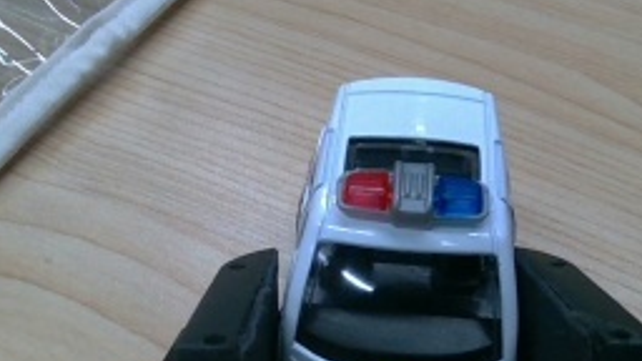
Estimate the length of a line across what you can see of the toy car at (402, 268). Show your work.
Real span ≈ 3.3 cm
Endpoints: (292, 268), (512, 268)
Span in pixels = 512 - 292 = 220 px
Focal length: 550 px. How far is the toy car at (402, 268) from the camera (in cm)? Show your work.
Distance = focal length * real span / span in pixels = 550 * 3.3 / 220 = 8.2 cm
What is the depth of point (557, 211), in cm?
12.9
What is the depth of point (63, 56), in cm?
15.3
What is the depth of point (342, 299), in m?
0.082
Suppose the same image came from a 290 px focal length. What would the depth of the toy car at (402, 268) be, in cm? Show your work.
Distance = focal length * real span / span in pixels = 290 * 3.3 / 220 = 4.3 cm
